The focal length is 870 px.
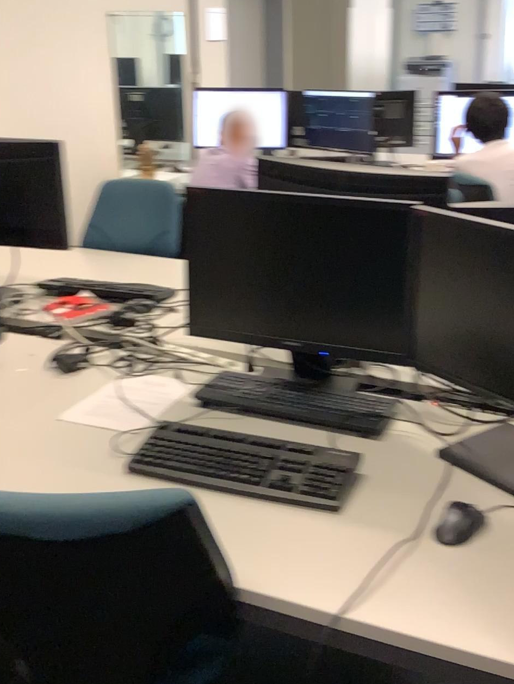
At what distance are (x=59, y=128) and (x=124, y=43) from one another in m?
0.73

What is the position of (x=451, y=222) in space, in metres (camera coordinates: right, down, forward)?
(0.40, -0.25, 1.78)

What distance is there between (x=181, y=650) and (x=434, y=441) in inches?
27.2

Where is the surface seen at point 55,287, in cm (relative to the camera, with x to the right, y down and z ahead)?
(-69, -19, 297)

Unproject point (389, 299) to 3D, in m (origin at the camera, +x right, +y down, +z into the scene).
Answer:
(0.30, -0.10, 1.94)

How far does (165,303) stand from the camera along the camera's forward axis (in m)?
2.80

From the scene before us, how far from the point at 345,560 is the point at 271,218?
0.83m

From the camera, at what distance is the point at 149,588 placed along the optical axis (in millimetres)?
1270

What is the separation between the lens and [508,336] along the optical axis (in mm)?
1704

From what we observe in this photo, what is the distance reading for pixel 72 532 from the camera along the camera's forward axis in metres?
1.19

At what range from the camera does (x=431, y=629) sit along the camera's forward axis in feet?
4.36

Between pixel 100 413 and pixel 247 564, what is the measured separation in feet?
2.28

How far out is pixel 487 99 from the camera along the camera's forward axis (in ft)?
14.8

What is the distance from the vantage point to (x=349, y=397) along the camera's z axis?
6.83 feet

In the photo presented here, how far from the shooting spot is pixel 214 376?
7.23 ft

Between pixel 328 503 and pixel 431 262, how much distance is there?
562 mm

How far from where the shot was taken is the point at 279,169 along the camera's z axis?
2.32m
